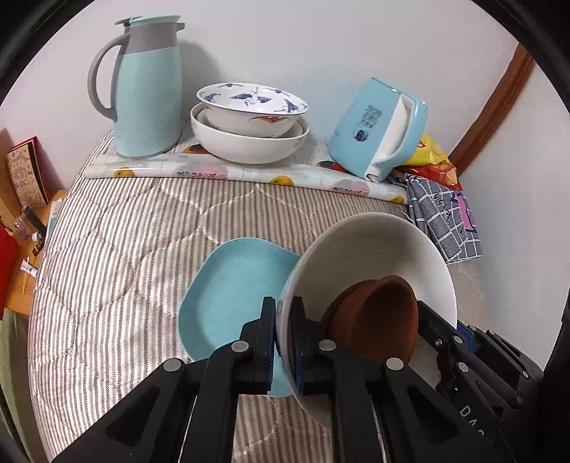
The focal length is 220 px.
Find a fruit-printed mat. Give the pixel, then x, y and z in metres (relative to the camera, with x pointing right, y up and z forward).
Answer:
[249, 175], at (-0.046, 0.107, 0.308)

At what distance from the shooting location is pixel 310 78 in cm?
34.6

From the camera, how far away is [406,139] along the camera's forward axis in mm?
270

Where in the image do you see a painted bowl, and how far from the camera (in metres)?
[251, 105], 0.355 metres

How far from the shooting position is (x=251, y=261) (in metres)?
0.232

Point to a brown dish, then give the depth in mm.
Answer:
(378,321), 118 mm

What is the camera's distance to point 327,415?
3.03 inches

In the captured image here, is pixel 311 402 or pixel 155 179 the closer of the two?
pixel 311 402

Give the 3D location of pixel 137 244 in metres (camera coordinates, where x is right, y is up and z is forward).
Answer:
(-0.175, 0.004, 0.224)

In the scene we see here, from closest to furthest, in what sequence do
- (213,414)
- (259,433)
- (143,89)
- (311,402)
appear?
(213,414)
(311,402)
(259,433)
(143,89)

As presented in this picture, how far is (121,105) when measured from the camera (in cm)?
20.2

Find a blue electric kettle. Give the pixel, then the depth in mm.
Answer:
(379, 128), 316 mm

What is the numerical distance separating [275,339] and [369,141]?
37.6 centimetres

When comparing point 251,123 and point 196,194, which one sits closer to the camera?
point 251,123

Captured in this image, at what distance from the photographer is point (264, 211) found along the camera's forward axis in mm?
300

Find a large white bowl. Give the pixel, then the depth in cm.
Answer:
[378,249], 12.8 cm

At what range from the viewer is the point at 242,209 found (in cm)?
29.2

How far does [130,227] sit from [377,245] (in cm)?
27.4

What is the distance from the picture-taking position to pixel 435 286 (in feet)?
0.400

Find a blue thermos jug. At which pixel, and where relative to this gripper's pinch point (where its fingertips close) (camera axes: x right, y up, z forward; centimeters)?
(148, 86), offset (-18.6, 26.1, 6.9)

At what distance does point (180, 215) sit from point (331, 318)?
23.6cm

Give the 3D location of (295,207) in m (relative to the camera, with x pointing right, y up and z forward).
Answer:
(0.021, 0.060, 0.322)

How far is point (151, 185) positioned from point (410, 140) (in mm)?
401
